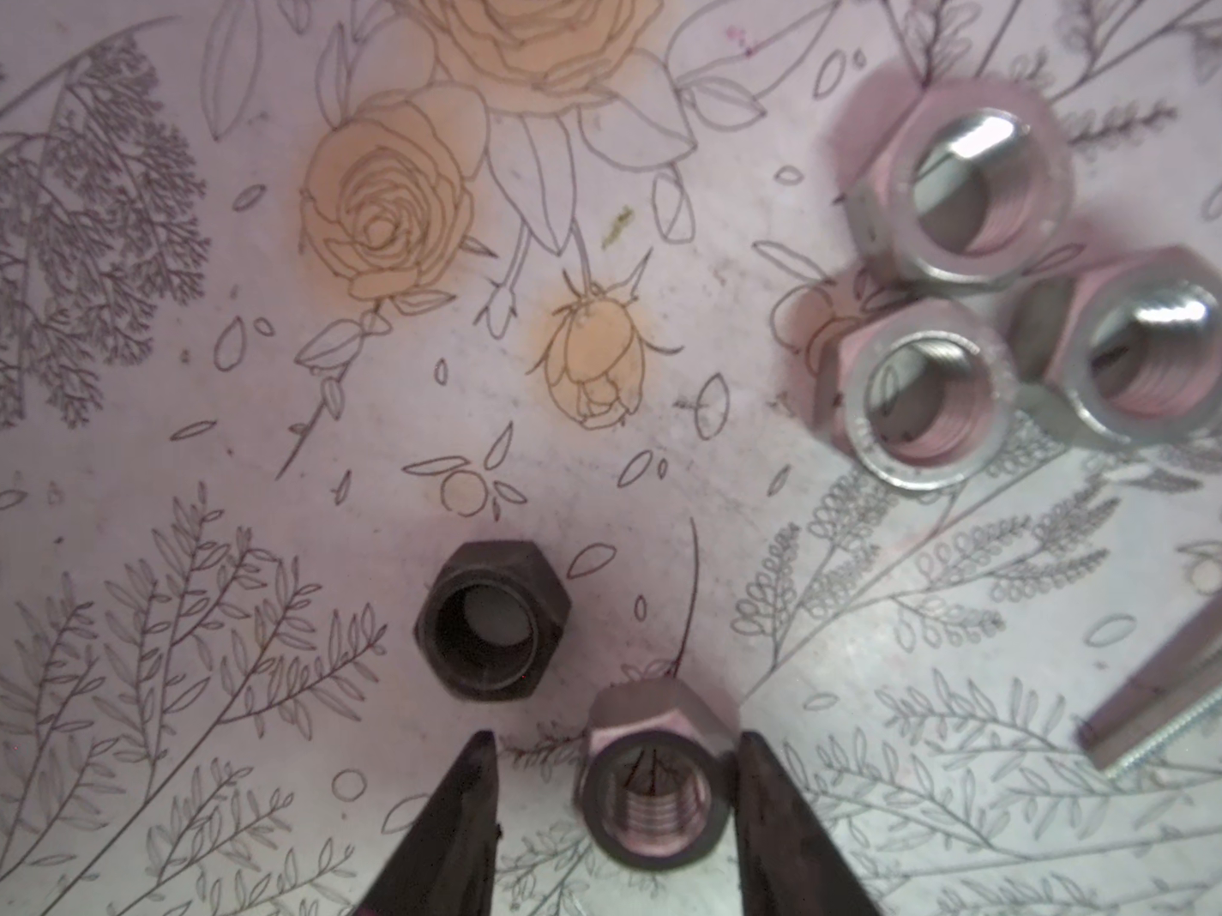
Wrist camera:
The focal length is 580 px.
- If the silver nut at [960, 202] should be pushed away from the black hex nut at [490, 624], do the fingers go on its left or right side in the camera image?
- Left
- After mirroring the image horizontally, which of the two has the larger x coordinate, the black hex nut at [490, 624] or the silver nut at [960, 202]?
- The black hex nut
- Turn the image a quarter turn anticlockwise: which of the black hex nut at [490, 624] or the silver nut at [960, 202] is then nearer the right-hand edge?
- The black hex nut
